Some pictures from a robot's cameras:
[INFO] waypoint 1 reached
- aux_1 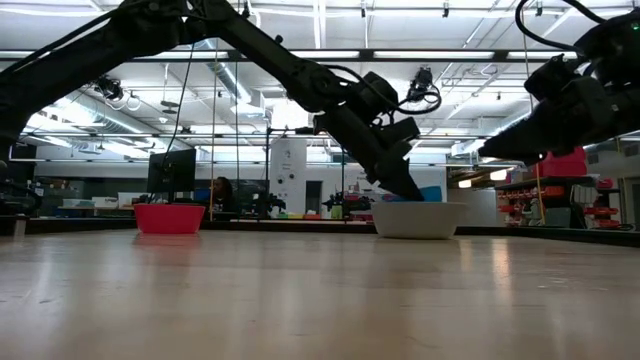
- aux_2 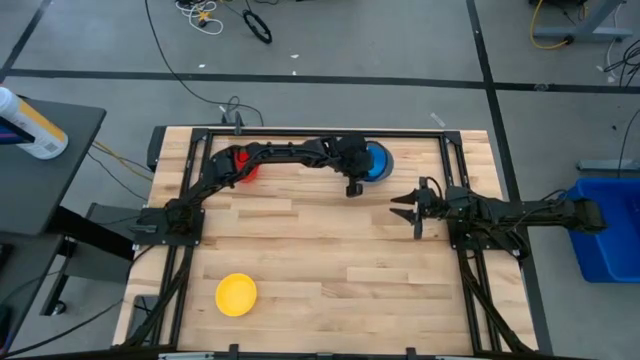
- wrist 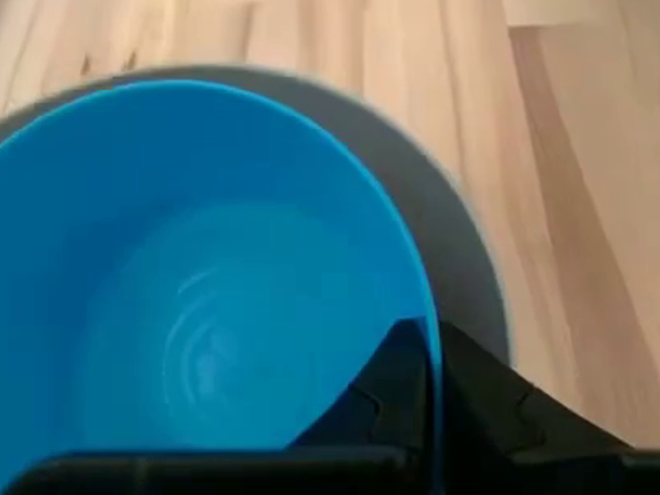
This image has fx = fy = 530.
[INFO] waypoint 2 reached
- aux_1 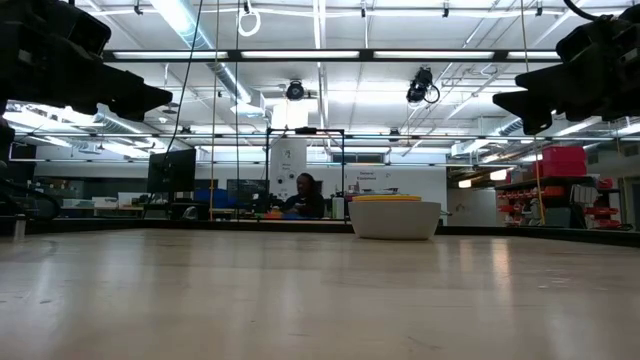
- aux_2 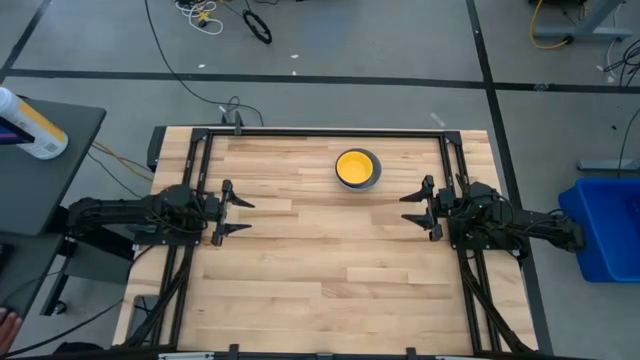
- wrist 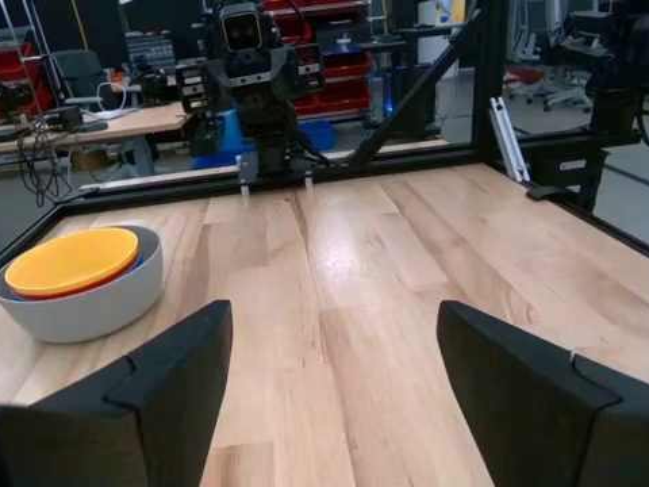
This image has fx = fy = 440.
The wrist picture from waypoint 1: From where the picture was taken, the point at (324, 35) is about 23.2 centimeters away.
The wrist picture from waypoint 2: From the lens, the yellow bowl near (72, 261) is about 42.1 centimeters away.
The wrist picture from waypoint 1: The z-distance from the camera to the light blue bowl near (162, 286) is 14.1 centimeters.
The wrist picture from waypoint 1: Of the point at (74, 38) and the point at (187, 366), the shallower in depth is the point at (187, 366).
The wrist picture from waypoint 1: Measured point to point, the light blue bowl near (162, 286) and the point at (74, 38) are 16.1 centimeters apart.
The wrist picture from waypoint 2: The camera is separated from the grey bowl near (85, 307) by 37.6 centimeters.
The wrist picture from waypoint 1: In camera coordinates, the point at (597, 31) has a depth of 21.9 centimeters.
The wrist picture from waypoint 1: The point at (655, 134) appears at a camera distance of 19.3 centimeters.
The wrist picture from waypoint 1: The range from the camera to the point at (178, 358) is 13.8 centimeters.
